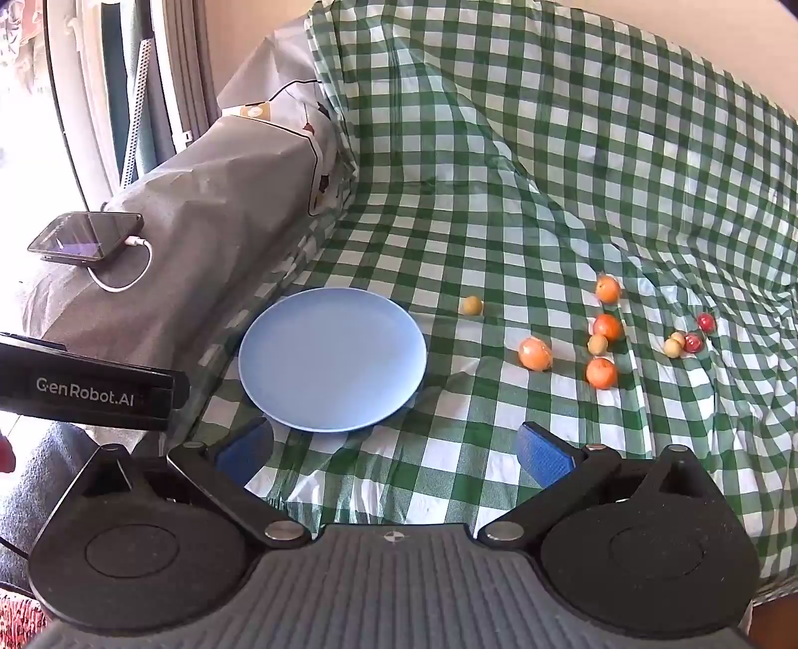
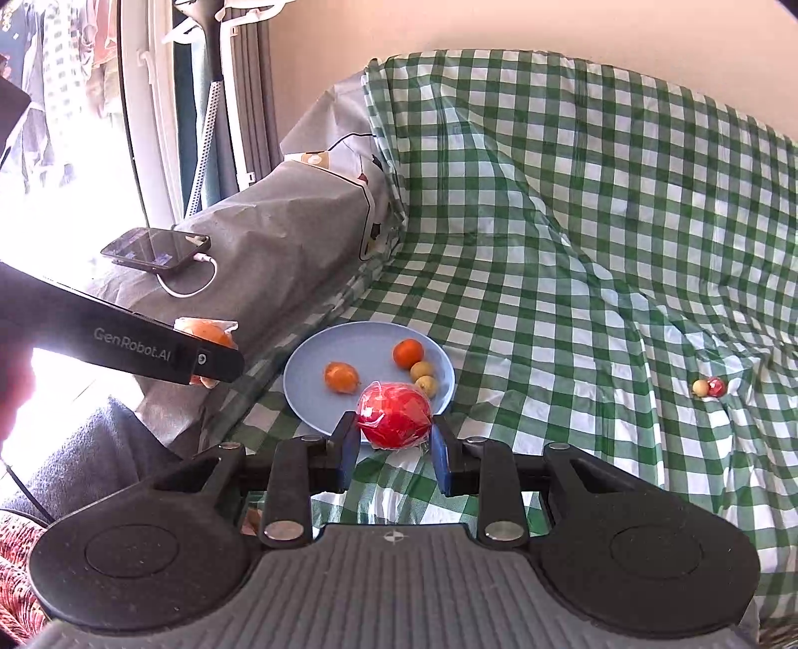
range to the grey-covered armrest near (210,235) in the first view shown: 37.8 cm
